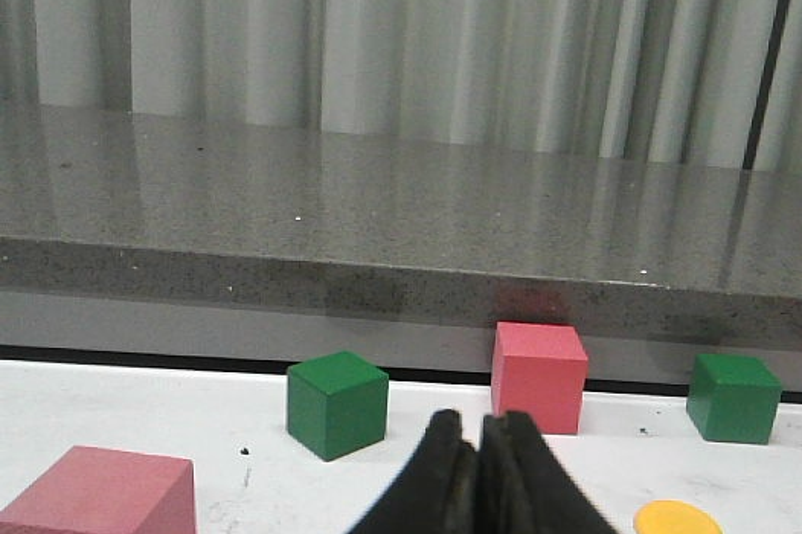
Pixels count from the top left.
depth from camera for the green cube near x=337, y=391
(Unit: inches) 18.2
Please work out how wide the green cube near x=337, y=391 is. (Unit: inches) 2.5
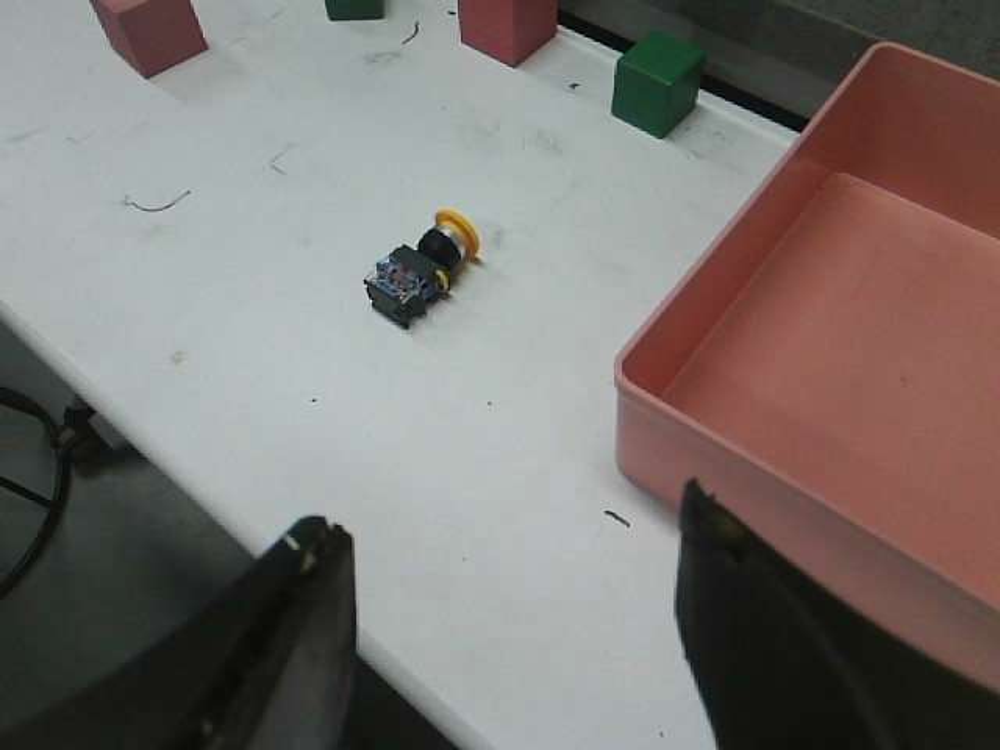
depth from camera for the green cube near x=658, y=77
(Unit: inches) 21.6
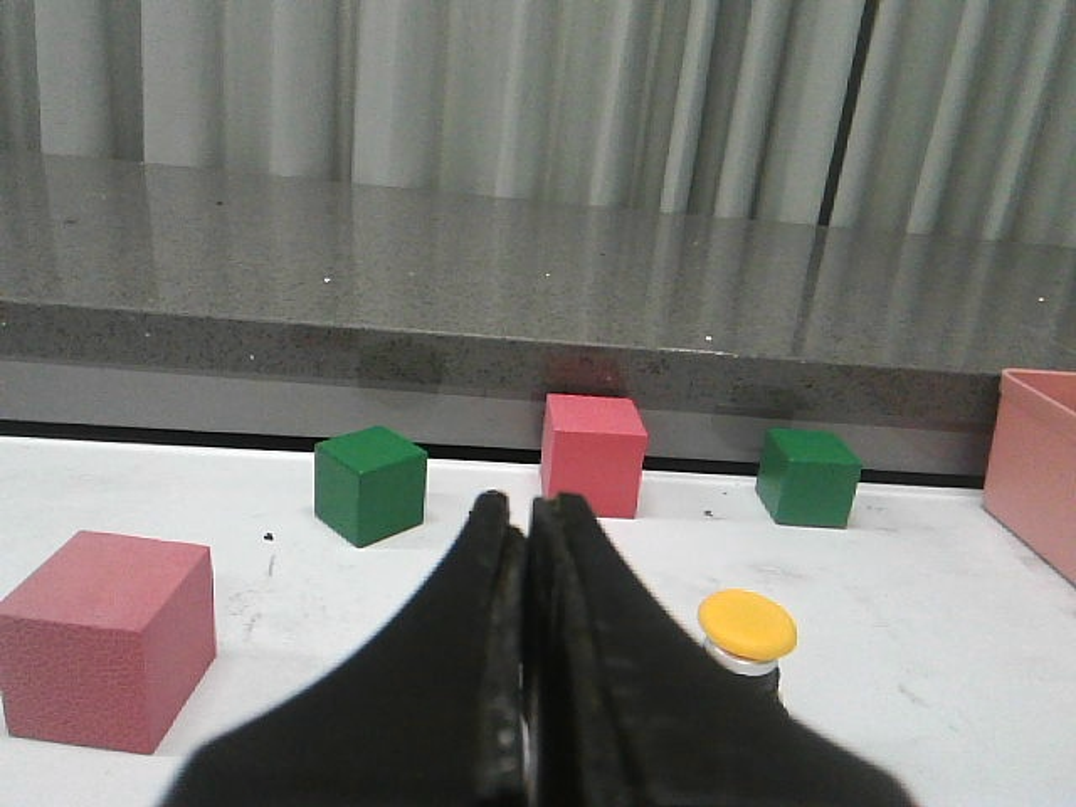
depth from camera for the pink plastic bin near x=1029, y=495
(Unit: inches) 21.5
